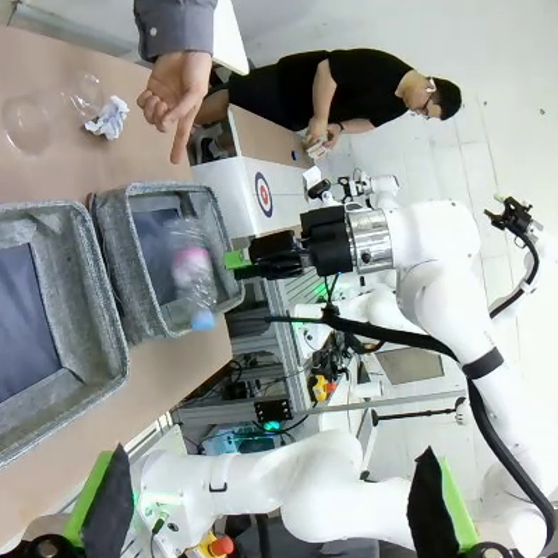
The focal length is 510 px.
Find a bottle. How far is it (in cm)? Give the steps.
Location: (193, 271)
Opposite edges: (175, 277), (212, 271)
Apparent span = sqrt((212 - 175)^2 + (277 - 271)^2) = 37 px
True span ≈ 6.7 cm
Distance from the camera = focal length * true span / apparent span = 510 * 6.7 / 37 = 92.4 cm
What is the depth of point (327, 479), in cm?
76.7
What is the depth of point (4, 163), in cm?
52.7
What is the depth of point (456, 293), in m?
0.590
